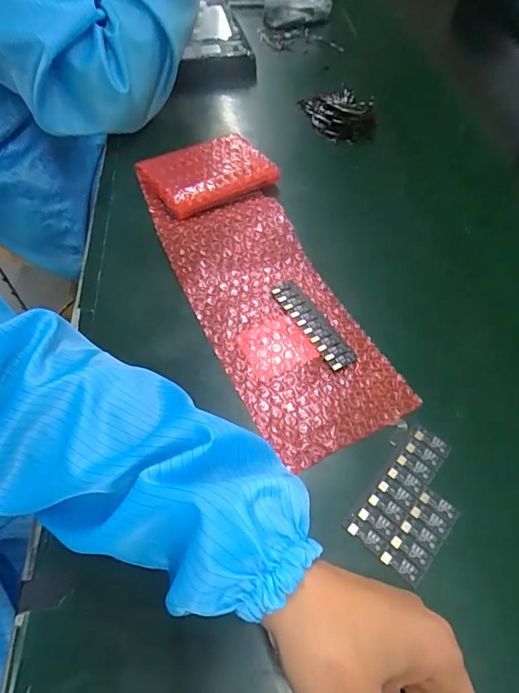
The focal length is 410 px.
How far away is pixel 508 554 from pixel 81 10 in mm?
614

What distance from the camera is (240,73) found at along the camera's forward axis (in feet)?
2.007

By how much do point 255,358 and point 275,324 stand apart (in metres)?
0.038

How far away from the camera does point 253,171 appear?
1.447 ft

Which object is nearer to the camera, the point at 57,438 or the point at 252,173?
the point at 57,438

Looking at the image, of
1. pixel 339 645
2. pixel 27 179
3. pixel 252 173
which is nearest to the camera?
pixel 339 645

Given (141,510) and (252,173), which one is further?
(252,173)

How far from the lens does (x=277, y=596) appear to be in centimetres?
18.0

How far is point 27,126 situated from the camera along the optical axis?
61.0 centimetres

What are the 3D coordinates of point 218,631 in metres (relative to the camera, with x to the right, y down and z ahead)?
(-0.024, 0.168, 0.241)

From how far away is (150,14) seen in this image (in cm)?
45.2

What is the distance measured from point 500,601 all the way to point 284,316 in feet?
0.792

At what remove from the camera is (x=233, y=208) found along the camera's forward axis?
415 millimetres

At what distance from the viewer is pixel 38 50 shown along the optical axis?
1.381ft

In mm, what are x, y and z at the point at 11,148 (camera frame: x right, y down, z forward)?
(-384, -306, 633)

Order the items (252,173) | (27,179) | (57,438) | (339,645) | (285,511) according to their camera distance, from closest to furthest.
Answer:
(339,645), (285,511), (57,438), (252,173), (27,179)

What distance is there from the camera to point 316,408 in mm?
306

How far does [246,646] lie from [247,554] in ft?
0.314

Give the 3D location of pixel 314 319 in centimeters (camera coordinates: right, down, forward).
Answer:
(4.7, -2.3, 34.9)

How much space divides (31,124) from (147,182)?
319 mm

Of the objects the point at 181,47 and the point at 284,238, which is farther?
the point at 181,47

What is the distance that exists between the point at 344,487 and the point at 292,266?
20.4 cm

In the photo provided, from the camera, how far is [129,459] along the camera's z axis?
208 millimetres
